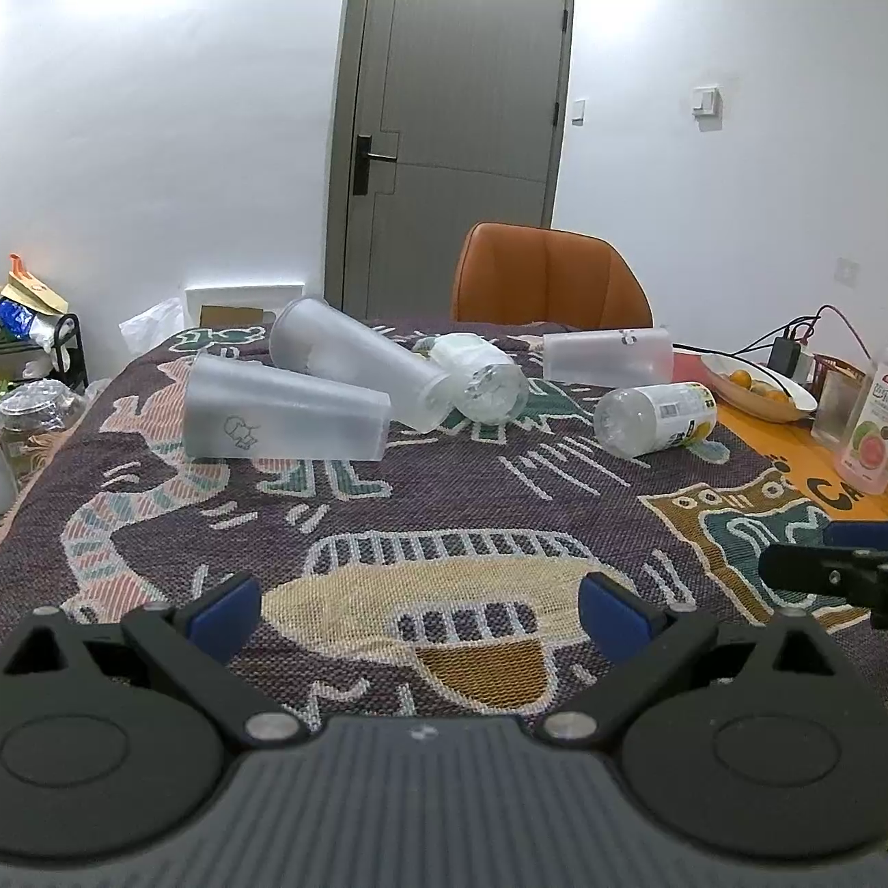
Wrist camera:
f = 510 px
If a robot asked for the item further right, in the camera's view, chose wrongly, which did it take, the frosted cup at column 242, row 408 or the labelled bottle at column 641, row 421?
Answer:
the frosted cup
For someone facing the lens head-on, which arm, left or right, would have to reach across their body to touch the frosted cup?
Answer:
left
